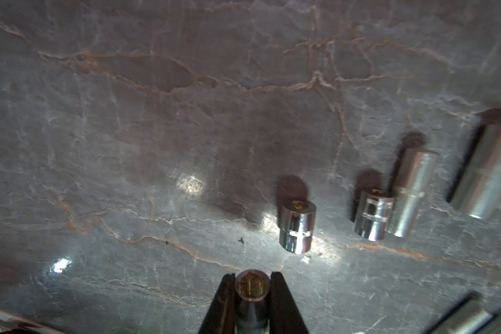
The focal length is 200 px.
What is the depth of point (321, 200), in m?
0.124
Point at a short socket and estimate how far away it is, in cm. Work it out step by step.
Location: (298, 214)
Opposite edges: (279, 223), (313, 228)
Apparent size = sqrt((313 - 279)^2 + (228 - 223)^2) = 34 px
Real size: about 1.9 cm
Distance from the camera = focal length * real size / apparent size = 200 * 1.9 / 34 = 11.2 cm
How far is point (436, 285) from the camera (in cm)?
13.9
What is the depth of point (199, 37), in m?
0.101
